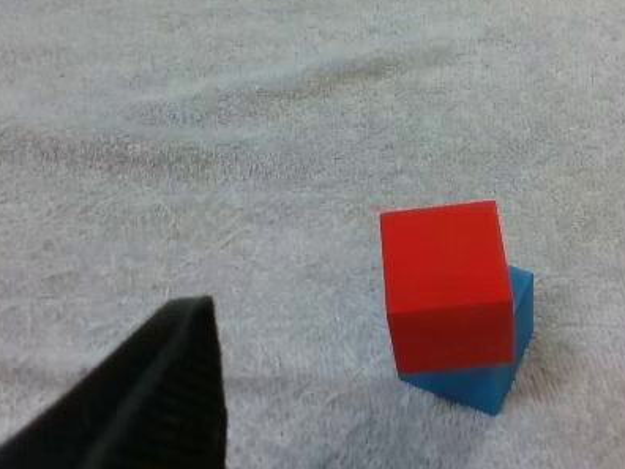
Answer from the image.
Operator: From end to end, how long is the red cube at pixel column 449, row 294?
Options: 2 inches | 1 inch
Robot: 2 inches
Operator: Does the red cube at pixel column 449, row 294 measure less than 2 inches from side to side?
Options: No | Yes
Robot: Yes
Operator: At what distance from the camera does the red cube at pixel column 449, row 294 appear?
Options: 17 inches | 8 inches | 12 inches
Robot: 12 inches
